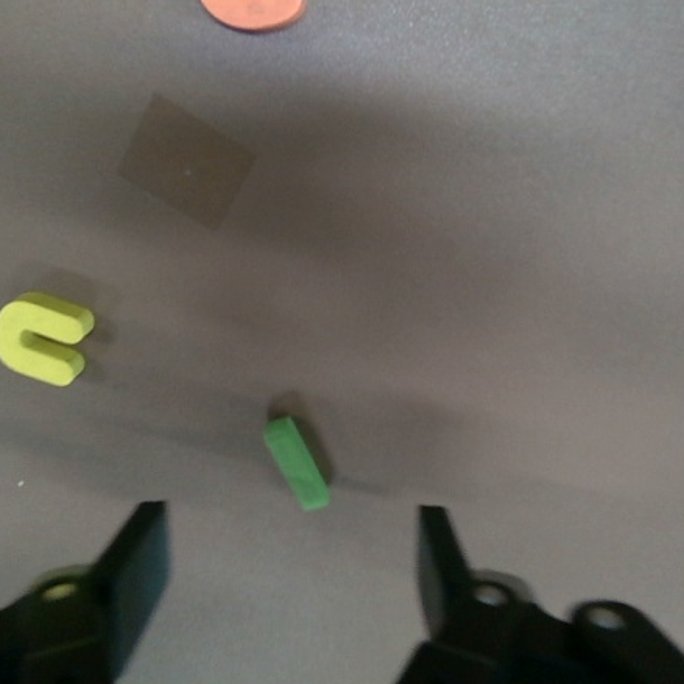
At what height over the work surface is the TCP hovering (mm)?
Roughly 29 mm.

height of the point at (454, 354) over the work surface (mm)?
Roughly 0 mm.

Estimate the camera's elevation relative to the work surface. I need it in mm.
Roughly 159 mm.

